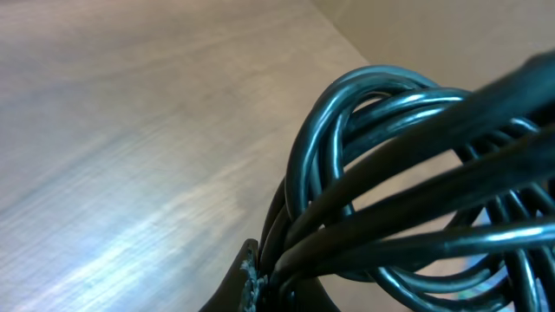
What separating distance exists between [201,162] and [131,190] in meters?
0.097

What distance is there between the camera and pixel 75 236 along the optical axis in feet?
0.990

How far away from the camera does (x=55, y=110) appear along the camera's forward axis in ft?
1.151

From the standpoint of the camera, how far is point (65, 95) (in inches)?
14.34

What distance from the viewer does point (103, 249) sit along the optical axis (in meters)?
0.307

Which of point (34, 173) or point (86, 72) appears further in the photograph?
point (86, 72)

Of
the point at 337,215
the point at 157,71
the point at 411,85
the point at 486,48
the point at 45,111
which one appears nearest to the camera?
the point at 337,215

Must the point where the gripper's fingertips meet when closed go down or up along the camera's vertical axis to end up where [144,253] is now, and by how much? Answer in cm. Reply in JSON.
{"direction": "down", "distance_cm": 7.8}

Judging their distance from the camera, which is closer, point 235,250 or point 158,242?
point 158,242

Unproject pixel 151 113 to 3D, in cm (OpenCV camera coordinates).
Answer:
(-18.3, -6.1, 40.5)

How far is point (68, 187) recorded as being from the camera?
12.57 inches

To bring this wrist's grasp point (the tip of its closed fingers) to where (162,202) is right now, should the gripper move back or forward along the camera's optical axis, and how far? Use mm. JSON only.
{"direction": "forward", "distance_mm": 262}

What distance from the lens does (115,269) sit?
0.304m

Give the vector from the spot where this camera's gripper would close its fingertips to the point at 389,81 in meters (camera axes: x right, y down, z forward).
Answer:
(0.039, -0.059, 0.001)

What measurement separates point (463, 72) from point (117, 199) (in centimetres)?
69.4

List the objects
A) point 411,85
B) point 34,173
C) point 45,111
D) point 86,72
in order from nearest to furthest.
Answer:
point 411,85
point 34,173
point 45,111
point 86,72

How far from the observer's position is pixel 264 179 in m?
0.435

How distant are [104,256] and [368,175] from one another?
33.3 cm

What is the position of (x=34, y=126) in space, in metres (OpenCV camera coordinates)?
(-0.291, -0.036, 0.333)

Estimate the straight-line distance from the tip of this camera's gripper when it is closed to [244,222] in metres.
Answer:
0.304

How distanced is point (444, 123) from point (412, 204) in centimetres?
1.9

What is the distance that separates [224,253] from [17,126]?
28.6 centimetres

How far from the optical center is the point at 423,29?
616 millimetres

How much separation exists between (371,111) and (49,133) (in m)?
0.392

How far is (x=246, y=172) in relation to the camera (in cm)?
42.8

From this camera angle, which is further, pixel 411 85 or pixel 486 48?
pixel 486 48

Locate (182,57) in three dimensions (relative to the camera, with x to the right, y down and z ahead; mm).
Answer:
(-162, -167, 476)
